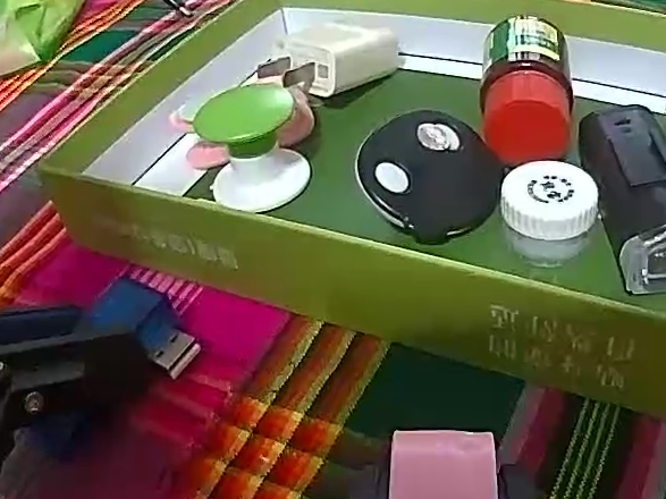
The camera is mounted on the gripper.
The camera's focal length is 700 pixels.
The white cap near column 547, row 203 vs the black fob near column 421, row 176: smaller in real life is the white cap.
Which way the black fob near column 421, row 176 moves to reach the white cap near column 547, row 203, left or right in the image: right.
